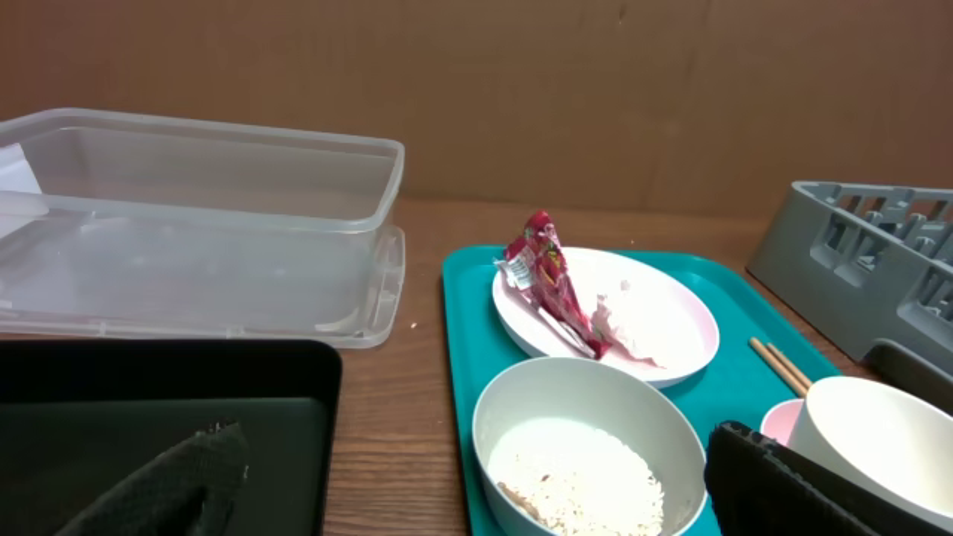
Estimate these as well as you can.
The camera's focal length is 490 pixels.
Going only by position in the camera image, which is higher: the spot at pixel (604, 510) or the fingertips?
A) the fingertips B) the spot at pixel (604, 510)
A
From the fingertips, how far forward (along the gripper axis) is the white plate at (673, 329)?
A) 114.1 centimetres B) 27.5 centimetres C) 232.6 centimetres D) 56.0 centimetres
B
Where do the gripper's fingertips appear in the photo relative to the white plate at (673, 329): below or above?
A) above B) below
B
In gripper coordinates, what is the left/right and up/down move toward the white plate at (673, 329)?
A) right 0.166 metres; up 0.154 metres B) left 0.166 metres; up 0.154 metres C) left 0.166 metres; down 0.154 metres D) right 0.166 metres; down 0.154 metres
D
